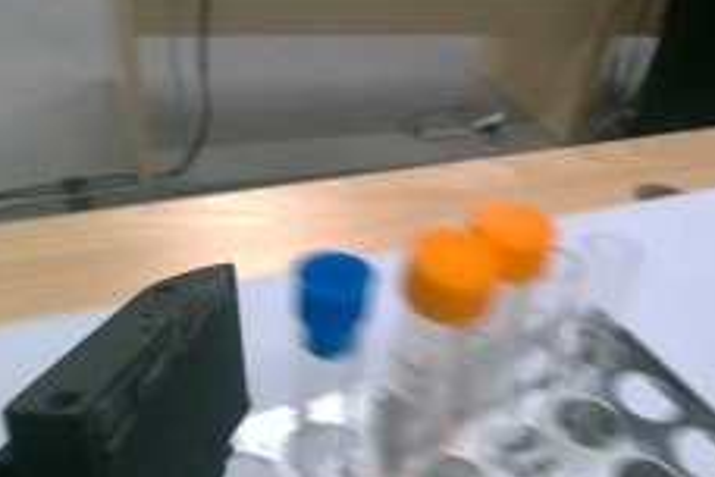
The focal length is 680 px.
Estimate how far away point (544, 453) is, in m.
0.179
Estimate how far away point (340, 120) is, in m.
1.916
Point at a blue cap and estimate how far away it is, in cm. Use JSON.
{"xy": [333, 274], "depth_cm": 14.1}
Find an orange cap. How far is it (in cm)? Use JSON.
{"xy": [509, 224], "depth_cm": 15.9}
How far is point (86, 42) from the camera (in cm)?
205.0
